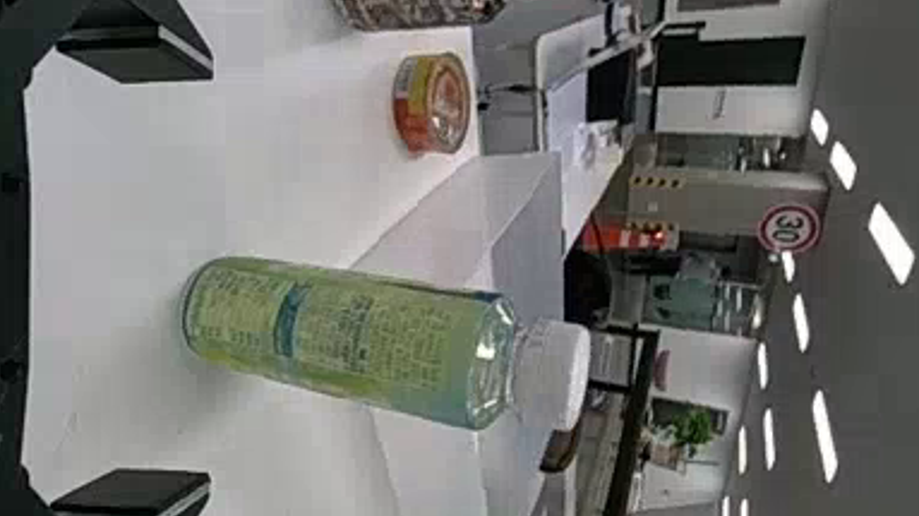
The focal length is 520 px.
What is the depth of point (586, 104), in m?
1.463
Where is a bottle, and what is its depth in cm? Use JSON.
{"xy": [418, 349], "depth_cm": 19.0}
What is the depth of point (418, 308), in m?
0.197
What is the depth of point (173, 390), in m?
0.241
